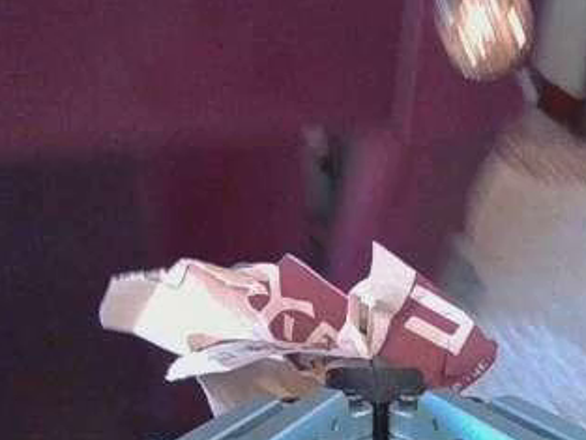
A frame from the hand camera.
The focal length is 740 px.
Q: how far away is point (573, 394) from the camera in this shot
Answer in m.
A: 1.102
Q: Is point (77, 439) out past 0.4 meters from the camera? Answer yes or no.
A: yes
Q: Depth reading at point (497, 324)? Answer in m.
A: 1.236
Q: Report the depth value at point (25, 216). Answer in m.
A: 0.779
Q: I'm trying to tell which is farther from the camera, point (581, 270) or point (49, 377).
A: point (581, 270)
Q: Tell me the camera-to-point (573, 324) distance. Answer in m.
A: 1.243
